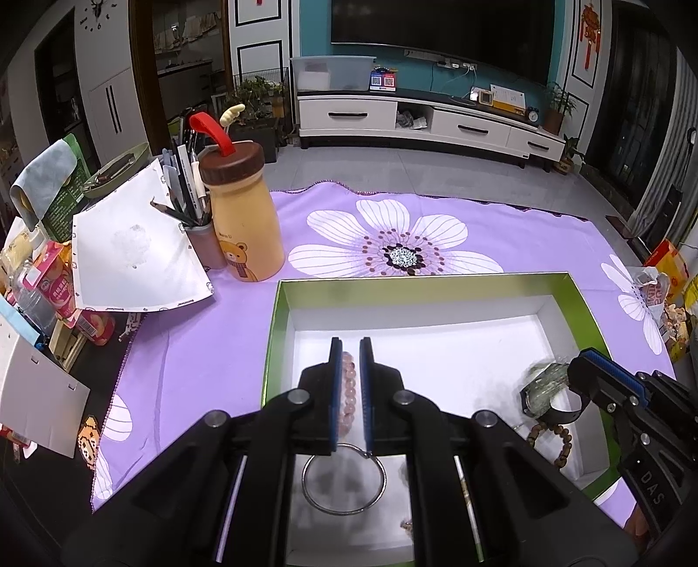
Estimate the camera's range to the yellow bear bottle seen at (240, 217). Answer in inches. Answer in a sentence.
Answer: The yellow bear bottle seen at (240, 217) sits 9.1 inches from the camera.
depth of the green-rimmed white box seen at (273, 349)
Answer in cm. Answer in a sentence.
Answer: The range from the camera to the green-rimmed white box seen at (273, 349) is 16.0 centimeters.
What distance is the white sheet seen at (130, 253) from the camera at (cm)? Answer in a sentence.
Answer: From the viewpoint of this photo, the white sheet seen at (130, 253) is 22.3 centimeters away.
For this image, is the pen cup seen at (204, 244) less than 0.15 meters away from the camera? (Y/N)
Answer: N
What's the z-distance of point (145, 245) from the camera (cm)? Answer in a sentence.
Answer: Relative to the camera, point (145, 245) sits at a depth of 23.4 centimeters.
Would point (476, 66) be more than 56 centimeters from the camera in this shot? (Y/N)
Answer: Y
